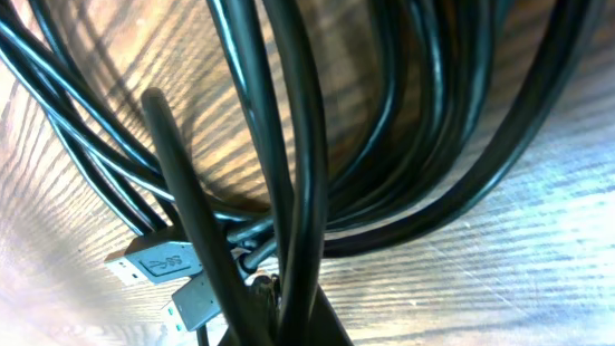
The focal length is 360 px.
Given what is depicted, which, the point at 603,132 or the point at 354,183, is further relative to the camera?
the point at 354,183

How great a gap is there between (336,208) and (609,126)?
0.055 meters

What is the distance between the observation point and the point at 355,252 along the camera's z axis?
0.096 m

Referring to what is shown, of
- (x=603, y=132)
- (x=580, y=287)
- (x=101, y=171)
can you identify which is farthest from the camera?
(x=101, y=171)

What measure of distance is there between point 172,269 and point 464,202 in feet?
0.275

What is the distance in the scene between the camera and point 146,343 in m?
0.315

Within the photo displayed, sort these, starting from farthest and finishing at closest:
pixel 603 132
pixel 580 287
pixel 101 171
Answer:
pixel 101 171, pixel 580 287, pixel 603 132

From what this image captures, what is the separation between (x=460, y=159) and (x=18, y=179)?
0.241 m

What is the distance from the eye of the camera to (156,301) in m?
0.229

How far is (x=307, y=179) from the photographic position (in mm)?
66

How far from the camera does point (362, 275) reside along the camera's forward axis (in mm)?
116

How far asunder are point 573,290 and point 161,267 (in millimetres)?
108

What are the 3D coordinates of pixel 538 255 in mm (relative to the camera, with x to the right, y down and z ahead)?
(52, 18, 83)

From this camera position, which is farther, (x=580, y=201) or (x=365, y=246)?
(x=365, y=246)

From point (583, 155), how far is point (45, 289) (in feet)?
1.597

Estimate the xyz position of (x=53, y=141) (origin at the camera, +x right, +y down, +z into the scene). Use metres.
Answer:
(-0.113, -0.014, 0.155)

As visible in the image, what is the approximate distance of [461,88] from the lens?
0.064 meters

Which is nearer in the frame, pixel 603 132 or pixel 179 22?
pixel 603 132

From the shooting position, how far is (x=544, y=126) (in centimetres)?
6.6

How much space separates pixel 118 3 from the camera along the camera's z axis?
91 millimetres

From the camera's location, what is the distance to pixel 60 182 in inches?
7.11

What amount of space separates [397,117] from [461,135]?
0.013 metres

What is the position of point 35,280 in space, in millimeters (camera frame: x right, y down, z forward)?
(-297, 118, 385)
